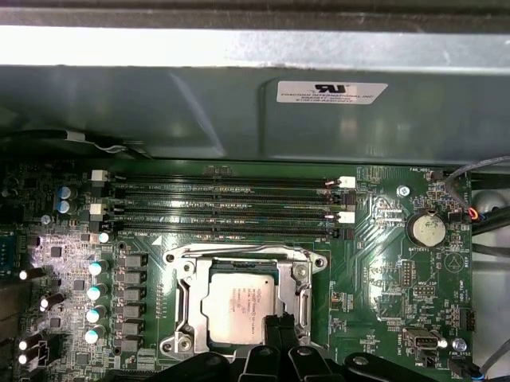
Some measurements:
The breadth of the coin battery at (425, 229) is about 2.3 cm.
